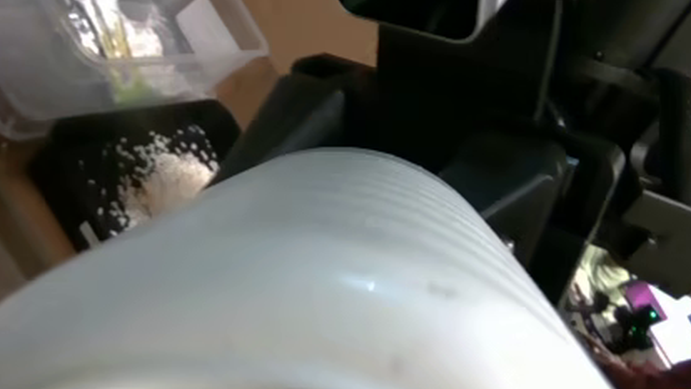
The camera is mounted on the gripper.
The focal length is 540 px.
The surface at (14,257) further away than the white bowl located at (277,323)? yes
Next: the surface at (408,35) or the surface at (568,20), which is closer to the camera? Comparing how far the surface at (408,35) and the surface at (568,20) are from the camera, the nearer is the surface at (408,35).
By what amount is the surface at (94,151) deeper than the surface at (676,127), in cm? From the camera, the surface at (94,151) is more distant than the surface at (676,127) by 27.9cm.
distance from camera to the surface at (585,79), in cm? The range from the camera to the surface at (585,79) is 19.7cm.
